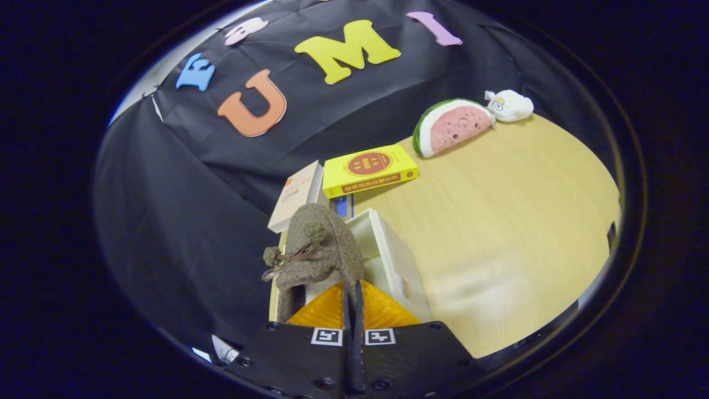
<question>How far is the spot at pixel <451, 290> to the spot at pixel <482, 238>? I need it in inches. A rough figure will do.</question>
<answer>5 in</answer>
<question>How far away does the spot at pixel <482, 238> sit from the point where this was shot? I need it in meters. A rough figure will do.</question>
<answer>0.27 m</answer>
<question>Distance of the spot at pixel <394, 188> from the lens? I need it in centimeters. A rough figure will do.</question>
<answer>50 cm</answer>
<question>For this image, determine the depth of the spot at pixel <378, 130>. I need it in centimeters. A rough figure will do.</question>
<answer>72 cm</answer>
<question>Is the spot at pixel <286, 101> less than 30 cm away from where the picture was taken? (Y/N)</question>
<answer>N</answer>
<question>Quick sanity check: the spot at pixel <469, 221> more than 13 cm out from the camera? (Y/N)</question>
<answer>Y</answer>
